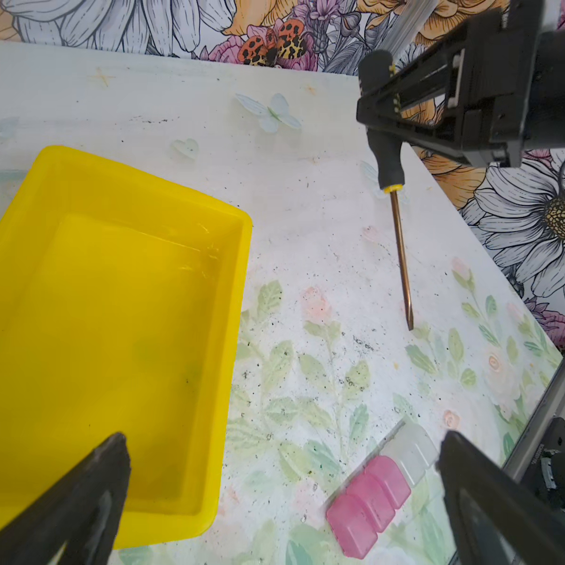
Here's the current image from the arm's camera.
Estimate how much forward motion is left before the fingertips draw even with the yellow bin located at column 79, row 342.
Approx. 14.4 cm
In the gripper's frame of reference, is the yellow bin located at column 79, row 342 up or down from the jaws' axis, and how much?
Down by 7.4 cm
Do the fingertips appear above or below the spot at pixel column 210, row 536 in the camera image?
Above
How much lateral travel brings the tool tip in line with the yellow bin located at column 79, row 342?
Left by 17.1 cm
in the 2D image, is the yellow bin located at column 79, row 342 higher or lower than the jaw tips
Higher
